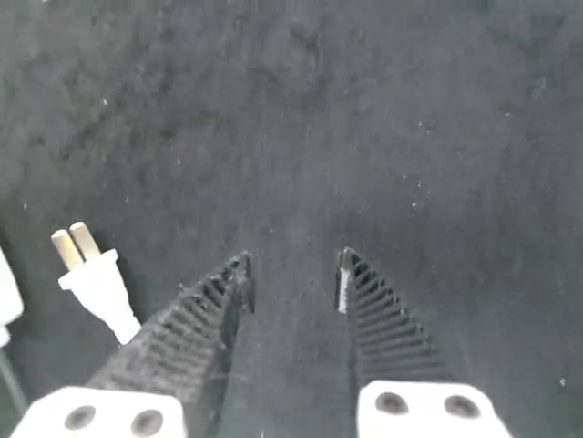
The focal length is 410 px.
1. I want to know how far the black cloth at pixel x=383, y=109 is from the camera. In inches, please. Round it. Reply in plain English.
The camera is 7 inches from the black cloth at pixel x=383, y=109.
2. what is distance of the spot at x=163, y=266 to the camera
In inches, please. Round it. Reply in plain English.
The camera is 7 inches from the spot at x=163, y=266.
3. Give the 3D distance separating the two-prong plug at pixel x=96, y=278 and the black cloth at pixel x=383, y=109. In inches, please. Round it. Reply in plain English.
Looks like 5 inches.
